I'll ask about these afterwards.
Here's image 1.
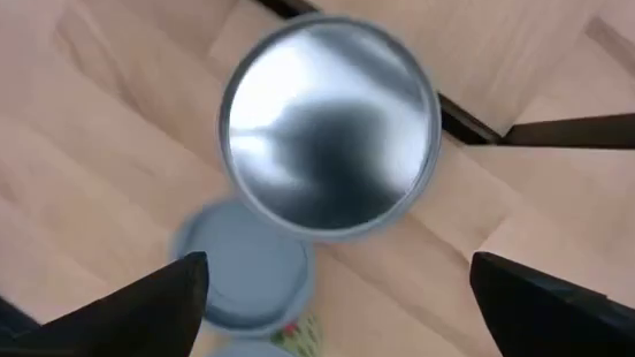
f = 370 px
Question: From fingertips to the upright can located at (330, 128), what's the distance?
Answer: About 4.3 centimeters.

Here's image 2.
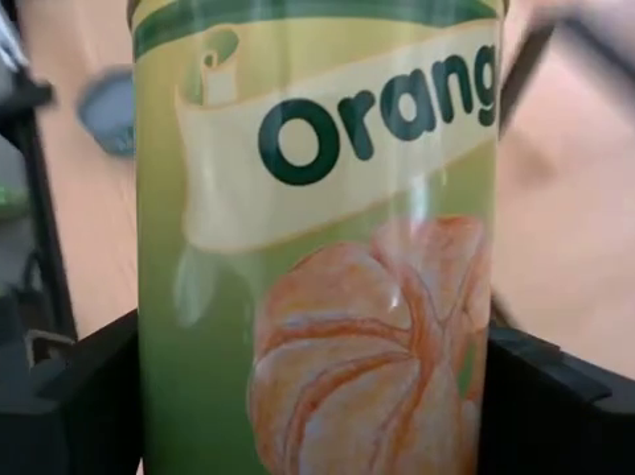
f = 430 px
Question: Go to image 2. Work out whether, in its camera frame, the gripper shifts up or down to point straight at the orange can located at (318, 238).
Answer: It has to go up to point at the orange can located at (318, 238).

